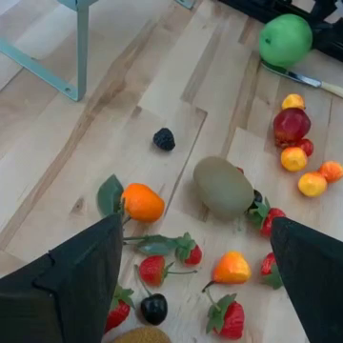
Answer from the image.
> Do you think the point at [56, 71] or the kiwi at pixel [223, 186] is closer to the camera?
the kiwi at pixel [223, 186]
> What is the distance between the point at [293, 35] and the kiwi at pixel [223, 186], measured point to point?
about 29.3 centimetres
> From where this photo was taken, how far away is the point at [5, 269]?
about 26.1 centimetres
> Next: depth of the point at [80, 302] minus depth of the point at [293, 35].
about -39.3 centimetres
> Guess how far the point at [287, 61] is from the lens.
about 48.8 centimetres
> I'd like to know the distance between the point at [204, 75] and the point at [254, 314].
about 32.4 centimetres
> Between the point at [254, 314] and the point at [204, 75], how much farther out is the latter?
about 15.9 centimetres
